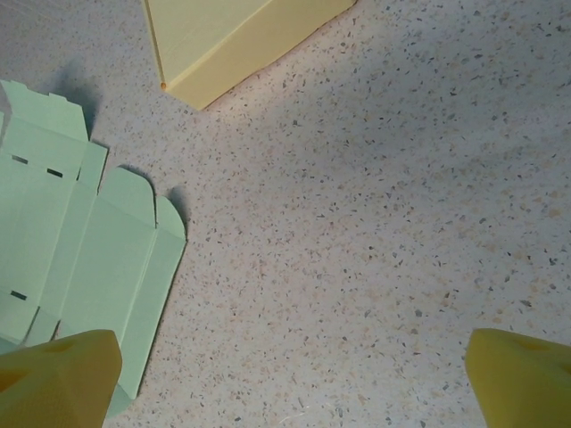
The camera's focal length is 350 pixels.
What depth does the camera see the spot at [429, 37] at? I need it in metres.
0.200 metres.

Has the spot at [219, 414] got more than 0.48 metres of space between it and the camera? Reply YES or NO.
NO.

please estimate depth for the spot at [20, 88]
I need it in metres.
0.355 metres.

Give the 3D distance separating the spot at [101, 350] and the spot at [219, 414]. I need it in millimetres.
199 millimetres.

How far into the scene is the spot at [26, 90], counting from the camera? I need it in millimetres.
355 millimetres.

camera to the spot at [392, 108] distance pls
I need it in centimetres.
20.7 centimetres.

